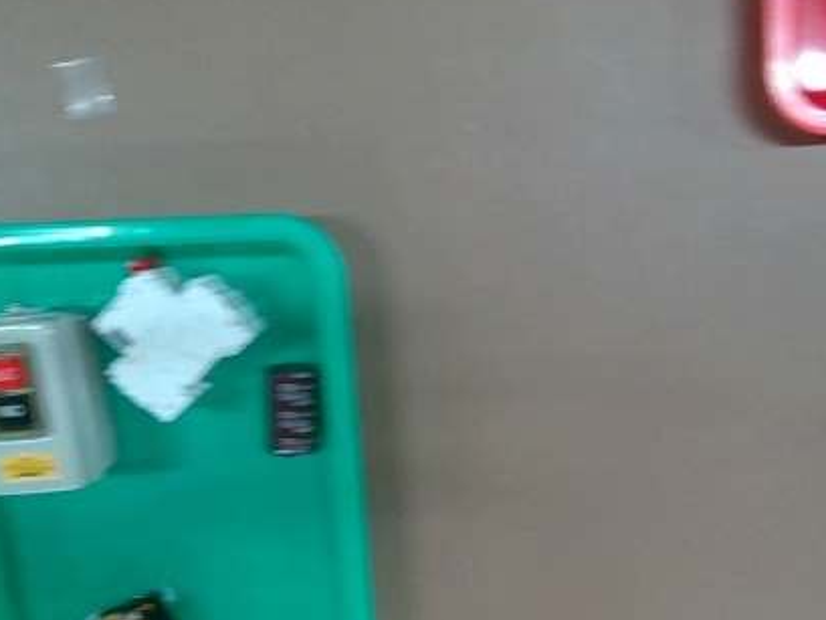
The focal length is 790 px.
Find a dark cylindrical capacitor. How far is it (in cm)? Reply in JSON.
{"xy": [295, 382], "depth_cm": 44.8}
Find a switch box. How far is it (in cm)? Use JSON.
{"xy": [31, 384], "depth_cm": 42.1}
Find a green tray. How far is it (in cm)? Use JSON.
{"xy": [255, 534], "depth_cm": 49.9}
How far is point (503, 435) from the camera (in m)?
0.49
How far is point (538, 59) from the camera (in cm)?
43.1
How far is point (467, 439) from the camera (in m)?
0.49
